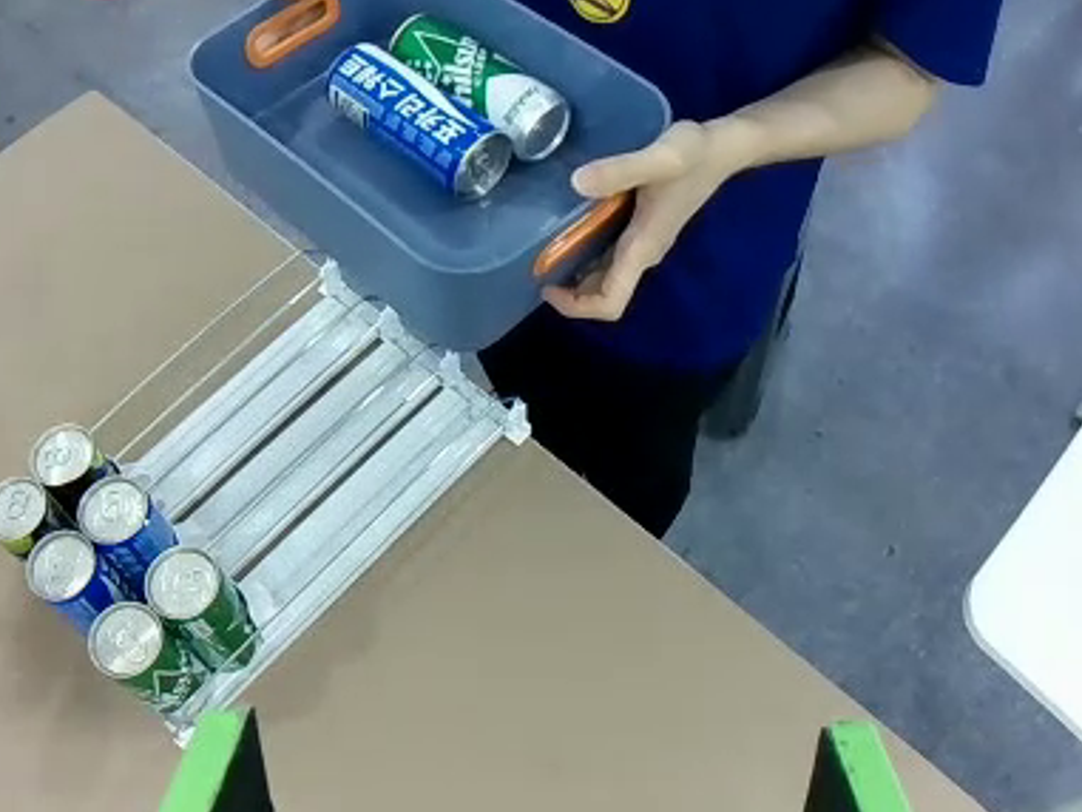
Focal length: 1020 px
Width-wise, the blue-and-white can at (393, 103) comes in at 0.050 metres.
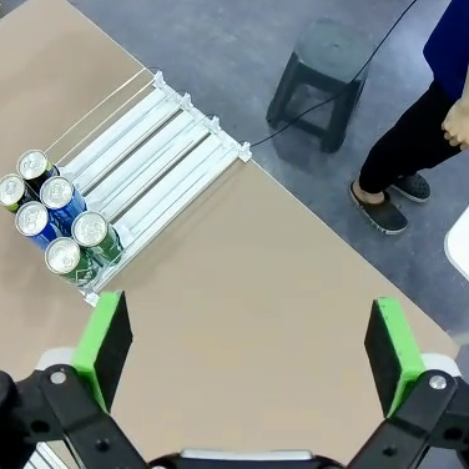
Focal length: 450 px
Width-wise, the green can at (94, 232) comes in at 0.047 metres.
